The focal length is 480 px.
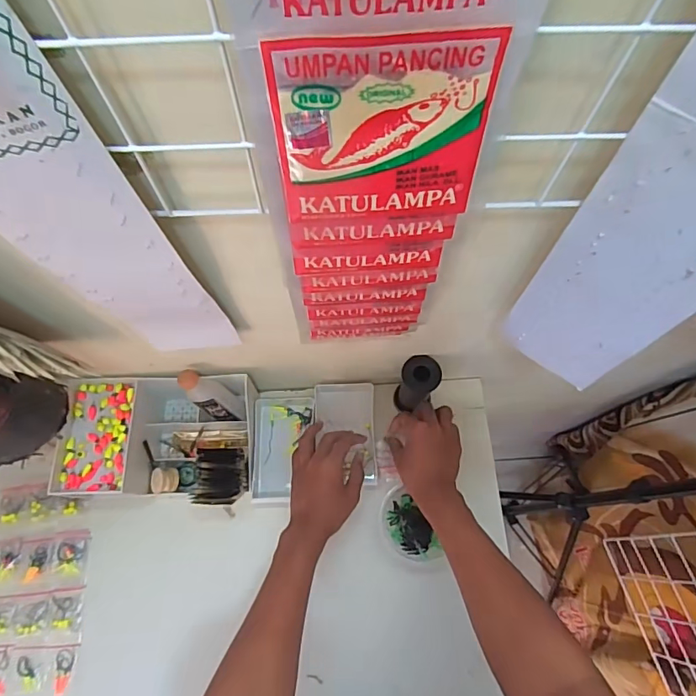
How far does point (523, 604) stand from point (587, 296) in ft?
0.850

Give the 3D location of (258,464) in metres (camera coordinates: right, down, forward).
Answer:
(-0.125, 0.163, 0.673)

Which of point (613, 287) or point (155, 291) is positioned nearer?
point (613, 287)

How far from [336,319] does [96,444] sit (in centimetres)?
37.4

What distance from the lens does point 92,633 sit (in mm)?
602

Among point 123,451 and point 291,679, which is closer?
point 291,679

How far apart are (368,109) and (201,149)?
11.0 centimetres

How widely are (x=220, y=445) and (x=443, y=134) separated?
0.554 m

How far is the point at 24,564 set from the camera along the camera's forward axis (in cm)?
62.3

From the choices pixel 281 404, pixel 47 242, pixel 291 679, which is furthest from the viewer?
pixel 281 404

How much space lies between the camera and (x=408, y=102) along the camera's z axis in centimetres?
21.2

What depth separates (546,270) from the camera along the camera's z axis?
37.1 cm

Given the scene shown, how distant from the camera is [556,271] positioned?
0.362 m

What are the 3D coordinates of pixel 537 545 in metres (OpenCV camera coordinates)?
(0.484, 0.506, 1.228)

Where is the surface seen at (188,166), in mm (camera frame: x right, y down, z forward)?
(-95, -108, 286)

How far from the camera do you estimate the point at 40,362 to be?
0.430 metres

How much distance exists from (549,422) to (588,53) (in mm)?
1039

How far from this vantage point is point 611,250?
314 millimetres

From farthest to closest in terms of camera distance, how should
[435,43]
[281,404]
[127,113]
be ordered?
[281,404] → [127,113] → [435,43]

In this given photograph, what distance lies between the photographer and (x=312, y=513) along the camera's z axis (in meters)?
0.523

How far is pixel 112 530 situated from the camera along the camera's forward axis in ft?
2.098

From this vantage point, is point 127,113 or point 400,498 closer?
point 127,113

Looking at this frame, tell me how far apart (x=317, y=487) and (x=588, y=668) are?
295 millimetres
